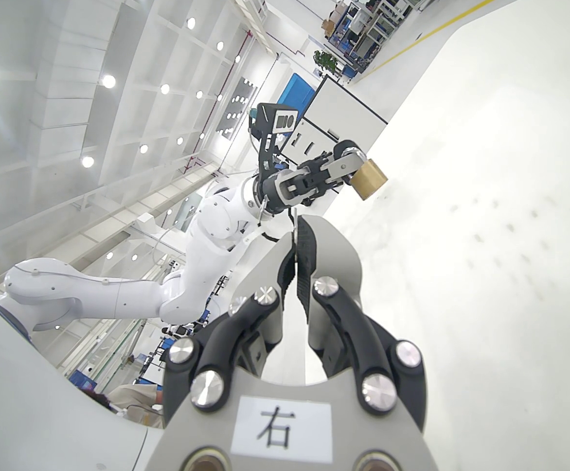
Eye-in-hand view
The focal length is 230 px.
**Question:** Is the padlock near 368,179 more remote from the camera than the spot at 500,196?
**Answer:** Yes

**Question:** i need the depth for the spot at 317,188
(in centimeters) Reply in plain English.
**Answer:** About 31.6 cm from the camera.

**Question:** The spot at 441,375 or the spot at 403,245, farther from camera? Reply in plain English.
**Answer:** Looks like the spot at 403,245.

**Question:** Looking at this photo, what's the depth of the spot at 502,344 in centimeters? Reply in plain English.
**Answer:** I'd say 13.2 cm.

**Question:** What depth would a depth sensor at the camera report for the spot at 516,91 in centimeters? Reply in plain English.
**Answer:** Roughly 20.8 cm from the viewpoint.

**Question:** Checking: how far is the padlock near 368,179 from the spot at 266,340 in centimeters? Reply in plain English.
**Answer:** Around 25.1 cm, point to point.

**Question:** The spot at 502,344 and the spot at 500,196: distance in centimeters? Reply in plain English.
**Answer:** Roughly 11.5 cm in a straight line.

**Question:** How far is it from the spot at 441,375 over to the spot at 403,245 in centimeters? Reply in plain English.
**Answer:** Roughly 13.7 cm in a straight line.

